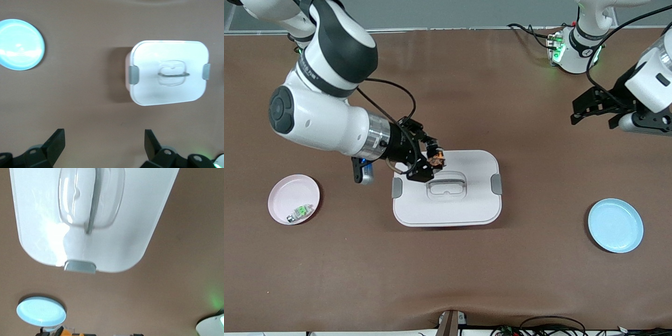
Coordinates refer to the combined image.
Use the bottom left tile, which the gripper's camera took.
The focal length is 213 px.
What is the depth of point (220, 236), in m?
0.564
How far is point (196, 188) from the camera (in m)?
0.476
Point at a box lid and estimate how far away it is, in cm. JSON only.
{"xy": [37, 199], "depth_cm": 33.0}
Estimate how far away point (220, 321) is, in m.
0.815
